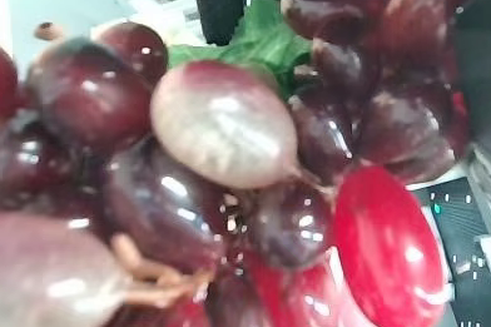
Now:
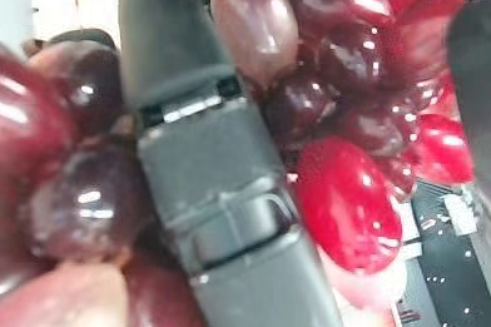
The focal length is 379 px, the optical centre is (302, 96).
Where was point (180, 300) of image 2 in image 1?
out of view
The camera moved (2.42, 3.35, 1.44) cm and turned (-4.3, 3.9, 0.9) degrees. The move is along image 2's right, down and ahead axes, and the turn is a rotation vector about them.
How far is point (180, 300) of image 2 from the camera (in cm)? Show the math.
Match in image 1: out of view, so can't triangulate
Depth ≈ 6.8 cm
